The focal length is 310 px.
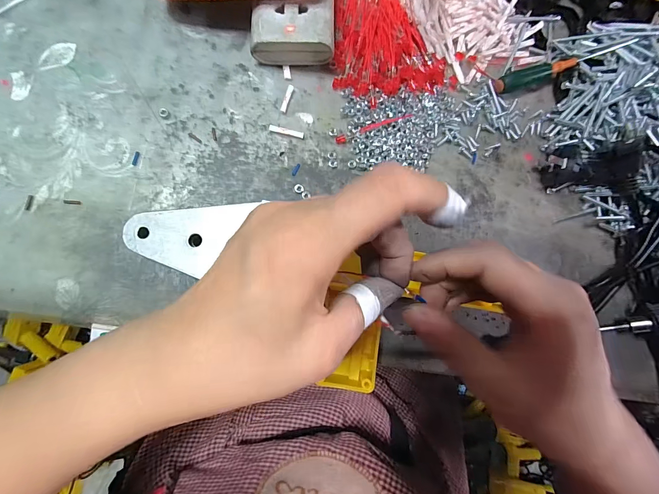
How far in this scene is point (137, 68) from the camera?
234 millimetres

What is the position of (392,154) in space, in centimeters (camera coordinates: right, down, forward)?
(5.2, -7.7, 25.8)

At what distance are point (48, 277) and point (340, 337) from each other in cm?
21.6

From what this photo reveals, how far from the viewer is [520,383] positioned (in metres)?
0.139

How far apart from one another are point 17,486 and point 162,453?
228 mm

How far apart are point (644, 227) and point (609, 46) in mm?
170

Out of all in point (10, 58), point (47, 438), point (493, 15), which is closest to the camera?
point (47, 438)

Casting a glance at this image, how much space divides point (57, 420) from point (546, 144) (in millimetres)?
387

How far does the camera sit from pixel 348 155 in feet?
0.843

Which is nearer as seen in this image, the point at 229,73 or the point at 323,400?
the point at 229,73

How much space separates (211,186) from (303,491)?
0.236 m

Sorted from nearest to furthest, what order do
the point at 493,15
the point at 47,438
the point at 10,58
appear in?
1. the point at 47,438
2. the point at 10,58
3. the point at 493,15

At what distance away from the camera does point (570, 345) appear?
12.7 centimetres

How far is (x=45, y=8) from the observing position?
0.227 meters

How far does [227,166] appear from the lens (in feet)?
0.788

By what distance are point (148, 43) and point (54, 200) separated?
136 millimetres

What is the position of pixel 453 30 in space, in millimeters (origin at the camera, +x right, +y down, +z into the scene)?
(110, -193, 275)

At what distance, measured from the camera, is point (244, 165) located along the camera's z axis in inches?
9.53

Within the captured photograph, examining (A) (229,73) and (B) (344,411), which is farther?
(B) (344,411)

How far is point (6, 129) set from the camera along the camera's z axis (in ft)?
0.712

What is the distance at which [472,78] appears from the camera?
28.0cm

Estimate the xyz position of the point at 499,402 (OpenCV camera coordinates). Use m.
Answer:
(0.080, 0.073, 0.146)
